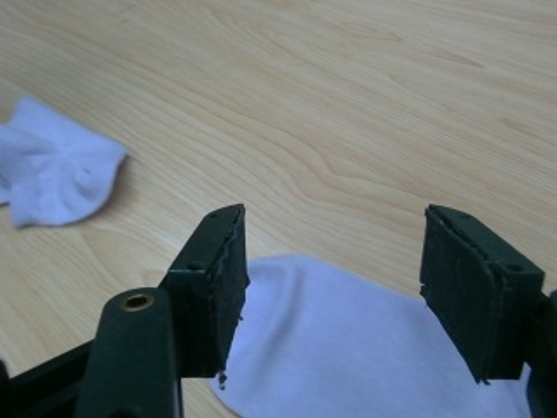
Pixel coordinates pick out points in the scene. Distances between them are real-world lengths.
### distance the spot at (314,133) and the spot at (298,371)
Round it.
0.16m

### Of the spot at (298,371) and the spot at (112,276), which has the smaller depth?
the spot at (298,371)

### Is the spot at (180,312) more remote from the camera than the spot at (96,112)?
no

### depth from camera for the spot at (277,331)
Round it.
0.18m

